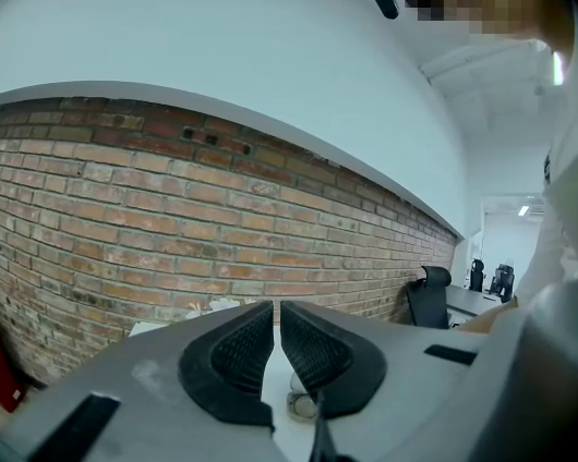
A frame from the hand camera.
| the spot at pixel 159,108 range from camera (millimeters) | 344 |
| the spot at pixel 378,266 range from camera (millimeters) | 893 |
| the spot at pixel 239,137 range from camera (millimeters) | 478 |
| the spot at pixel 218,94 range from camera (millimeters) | 309 |
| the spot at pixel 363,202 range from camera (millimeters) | 774 |
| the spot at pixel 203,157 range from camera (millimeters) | 436 |
